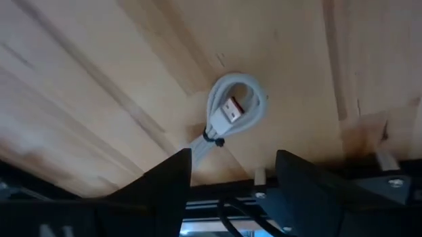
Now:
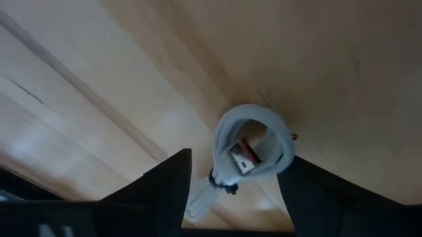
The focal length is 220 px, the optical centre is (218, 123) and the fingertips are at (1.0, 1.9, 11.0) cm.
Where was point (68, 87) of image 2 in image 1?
[67, 56]
